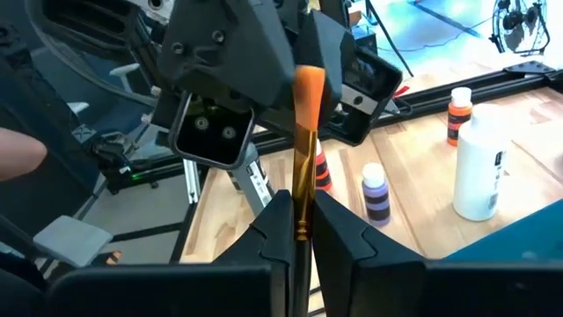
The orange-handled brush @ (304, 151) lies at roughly 94 mm from the camera.
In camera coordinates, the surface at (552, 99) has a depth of 522 mm.
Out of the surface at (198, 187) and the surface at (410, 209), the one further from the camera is the surface at (198, 187).
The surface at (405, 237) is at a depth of 397 mm.
